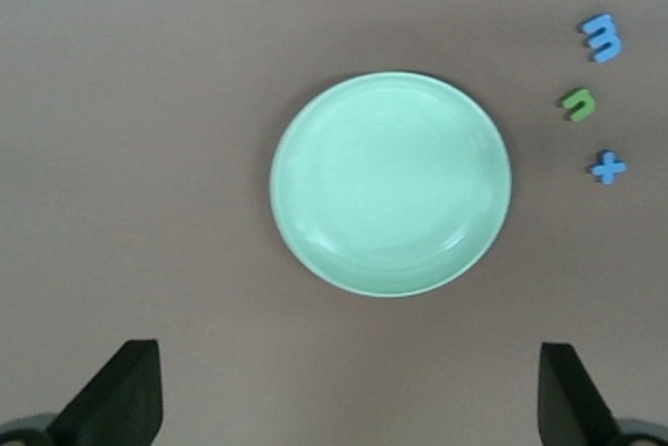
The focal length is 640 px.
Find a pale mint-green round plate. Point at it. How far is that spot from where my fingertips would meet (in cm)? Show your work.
Where the fingertips would meet: at (349, 379), depth ~ 16.4 cm
Pale mint-green round plate: at (390, 171), depth ~ 56.0 cm
Ahead = object depth - fingertip depth = 56.0 - 16.4 = 39.6 cm
Right of the fingertips ~ 1.1 cm
Down from the fingertips ~ -3.2 cm
Total distance = sqrt(ahead**2 + right**2 + down**2) = sqrt(39.6**2 + 1.1**2 + (-3.2)**2) = 39.7 cm
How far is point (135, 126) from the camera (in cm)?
54.0
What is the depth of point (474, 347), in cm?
61.5
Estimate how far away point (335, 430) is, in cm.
62.9
